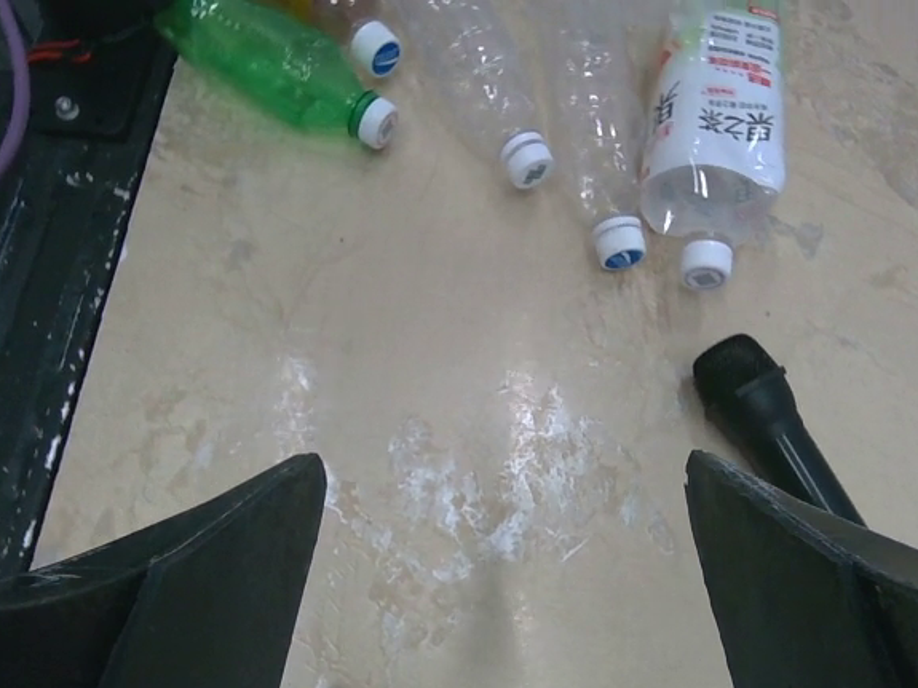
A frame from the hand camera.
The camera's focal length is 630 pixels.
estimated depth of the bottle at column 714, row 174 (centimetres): 36.9
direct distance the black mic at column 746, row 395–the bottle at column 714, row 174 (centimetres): 13.2
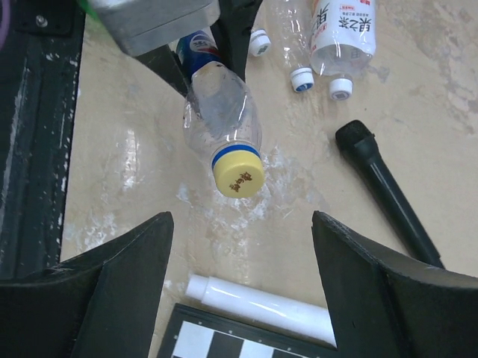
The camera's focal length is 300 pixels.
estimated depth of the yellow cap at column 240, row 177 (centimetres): 17.0
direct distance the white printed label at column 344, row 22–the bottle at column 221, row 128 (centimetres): 30.6
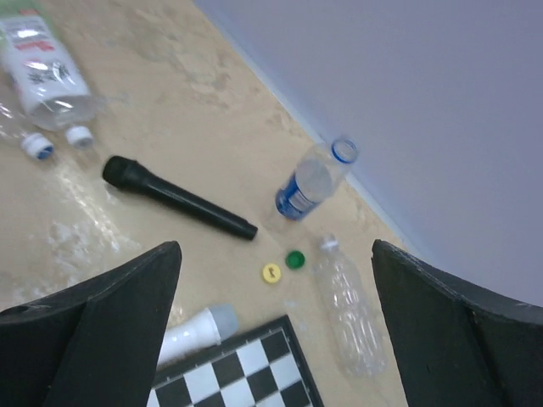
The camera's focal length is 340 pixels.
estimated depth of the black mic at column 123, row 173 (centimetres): 44.8
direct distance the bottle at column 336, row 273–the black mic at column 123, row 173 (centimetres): 33.9
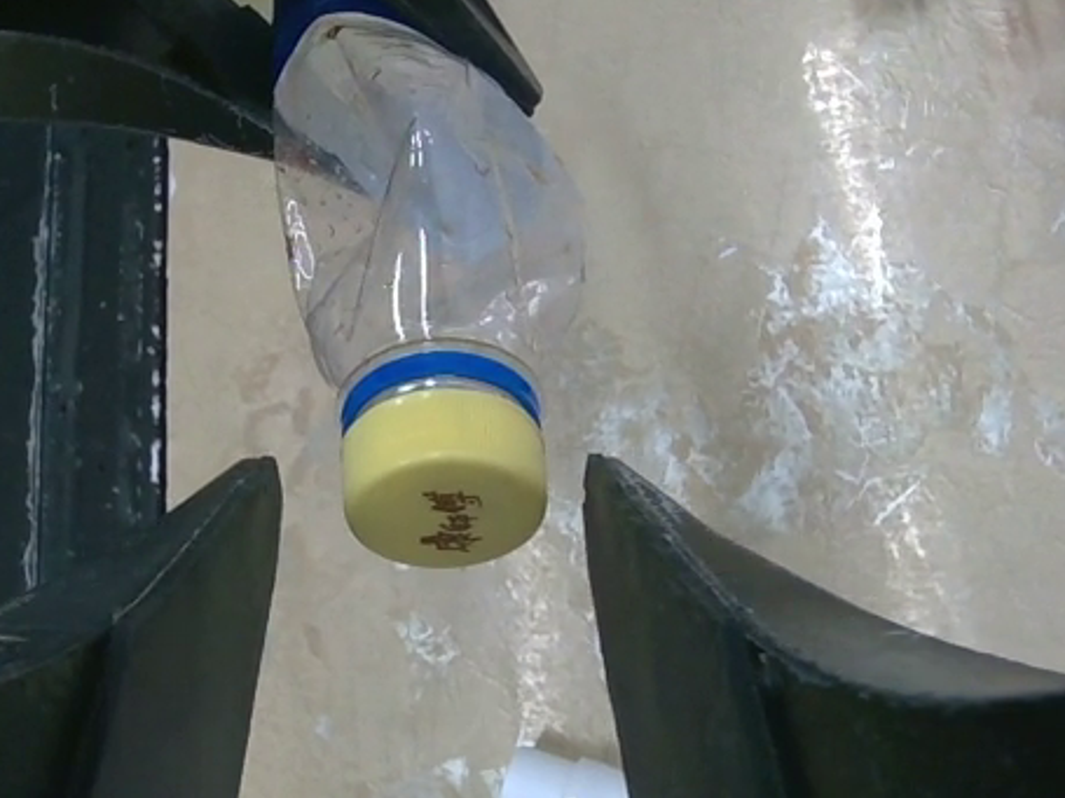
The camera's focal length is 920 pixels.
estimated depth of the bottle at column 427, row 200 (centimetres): 14.1
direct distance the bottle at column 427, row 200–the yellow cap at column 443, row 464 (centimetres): 4.3
